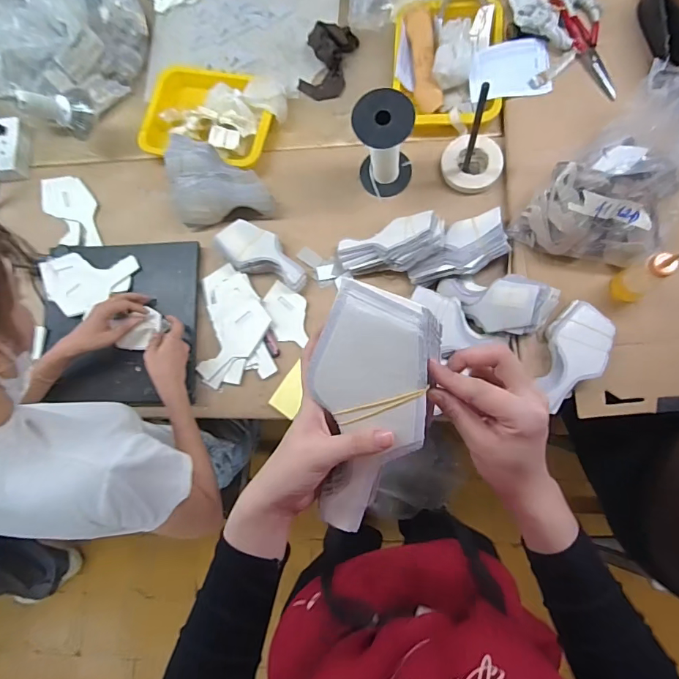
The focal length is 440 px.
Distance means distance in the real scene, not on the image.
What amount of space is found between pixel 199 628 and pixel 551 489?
1.019 ft

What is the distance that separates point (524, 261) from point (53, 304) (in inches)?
34.31

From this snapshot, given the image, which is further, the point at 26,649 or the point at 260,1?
the point at 26,649

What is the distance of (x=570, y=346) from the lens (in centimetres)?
67.7

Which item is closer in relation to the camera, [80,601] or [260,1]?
[260,1]

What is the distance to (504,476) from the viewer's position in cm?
31.8

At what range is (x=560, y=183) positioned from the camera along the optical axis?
26.89 inches

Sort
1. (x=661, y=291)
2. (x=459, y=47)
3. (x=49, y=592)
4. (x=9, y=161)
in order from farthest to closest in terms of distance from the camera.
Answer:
1. (x=49, y=592)
2. (x=9, y=161)
3. (x=459, y=47)
4. (x=661, y=291)

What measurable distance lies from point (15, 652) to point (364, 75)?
192.8 centimetres

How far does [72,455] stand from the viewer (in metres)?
0.51

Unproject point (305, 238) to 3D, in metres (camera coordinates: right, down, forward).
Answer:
(-0.062, -0.191, 0.862)

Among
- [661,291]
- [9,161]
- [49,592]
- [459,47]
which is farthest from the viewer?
[49,592]

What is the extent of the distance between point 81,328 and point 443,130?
74.0 cm

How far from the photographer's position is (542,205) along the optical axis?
71.1cm

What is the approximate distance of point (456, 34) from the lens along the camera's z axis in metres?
0.83

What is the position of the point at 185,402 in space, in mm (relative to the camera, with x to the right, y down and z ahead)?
(-257, 109, 747)

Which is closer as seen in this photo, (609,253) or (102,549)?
(609,253)

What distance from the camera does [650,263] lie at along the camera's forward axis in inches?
24.99

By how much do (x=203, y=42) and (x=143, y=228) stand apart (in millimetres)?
411

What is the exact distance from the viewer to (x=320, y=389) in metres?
0.33

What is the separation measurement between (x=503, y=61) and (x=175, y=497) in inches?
36.50

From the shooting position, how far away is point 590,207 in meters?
0.67

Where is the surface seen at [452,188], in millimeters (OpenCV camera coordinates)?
(215, -280, 839)
